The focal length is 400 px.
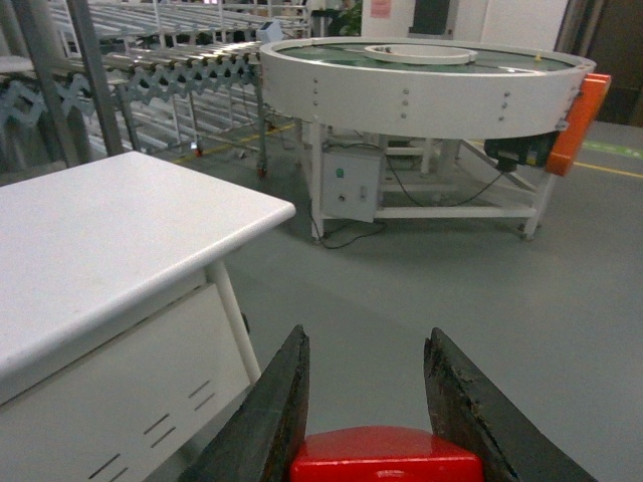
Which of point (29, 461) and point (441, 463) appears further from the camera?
point (29, 461)

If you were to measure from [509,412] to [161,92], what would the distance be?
2239 mm

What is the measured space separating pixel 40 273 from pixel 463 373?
1.962 feet

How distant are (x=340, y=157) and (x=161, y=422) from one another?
51.85 inches

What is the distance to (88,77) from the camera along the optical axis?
44.05 inches

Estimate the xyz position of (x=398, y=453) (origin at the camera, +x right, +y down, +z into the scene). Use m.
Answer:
(0.012, 0.035, 0.069)

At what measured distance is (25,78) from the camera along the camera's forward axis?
5.124ft

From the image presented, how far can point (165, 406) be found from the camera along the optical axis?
0.726m

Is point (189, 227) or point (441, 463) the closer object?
point (441, 463)

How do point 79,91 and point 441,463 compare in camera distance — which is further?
point 79,91

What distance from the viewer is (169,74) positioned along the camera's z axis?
6.519 ft

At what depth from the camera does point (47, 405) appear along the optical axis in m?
0.571

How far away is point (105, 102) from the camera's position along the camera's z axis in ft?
3.811

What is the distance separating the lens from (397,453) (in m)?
0.069

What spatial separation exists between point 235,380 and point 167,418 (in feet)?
0.508

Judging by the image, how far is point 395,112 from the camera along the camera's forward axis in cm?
154.3

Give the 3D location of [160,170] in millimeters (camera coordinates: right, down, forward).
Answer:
(-343, -172, 835)

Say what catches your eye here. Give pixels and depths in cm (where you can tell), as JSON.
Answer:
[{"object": "red block", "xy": [387, 456], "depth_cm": 6.8}, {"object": "white table", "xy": [100, 220]}]
